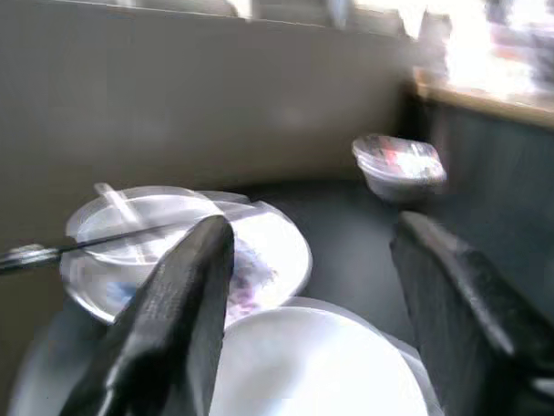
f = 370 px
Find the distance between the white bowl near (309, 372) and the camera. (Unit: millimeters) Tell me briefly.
From the viewpoint of this photo, the white bowl near (309, 372) is 249 mm away.
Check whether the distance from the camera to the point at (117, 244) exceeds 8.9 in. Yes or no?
Yes.
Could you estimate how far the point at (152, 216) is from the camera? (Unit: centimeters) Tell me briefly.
Looking through the camera, the point at (152, 216) is about 39.6 cm away.
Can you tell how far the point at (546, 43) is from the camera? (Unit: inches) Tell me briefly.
The point at (546, 43) has a depth from the camera of 25.2 in.
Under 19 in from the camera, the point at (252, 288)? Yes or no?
Yes.
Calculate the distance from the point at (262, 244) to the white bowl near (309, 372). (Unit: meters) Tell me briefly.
The 3D distance between the point at (262, 244) and the white bowl near (309, 372) comes to 0.171 m.
